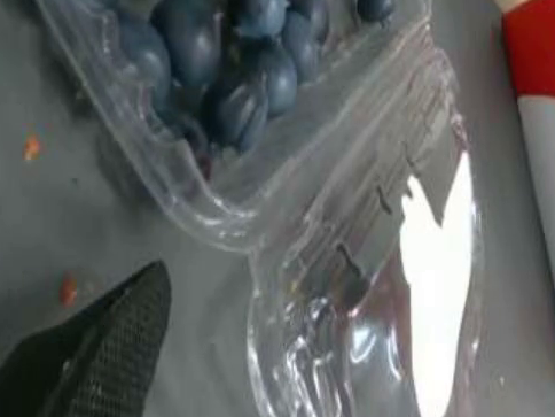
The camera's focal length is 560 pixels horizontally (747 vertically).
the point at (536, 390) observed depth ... 0.328 meters
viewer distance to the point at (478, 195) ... 0.337 meters
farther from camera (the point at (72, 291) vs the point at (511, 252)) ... the point at (511, 252)
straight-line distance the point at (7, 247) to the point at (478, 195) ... 0.282 meters
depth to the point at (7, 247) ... 0.123 meters
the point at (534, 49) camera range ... 0.460 meters
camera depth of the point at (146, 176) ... 0.146 meters
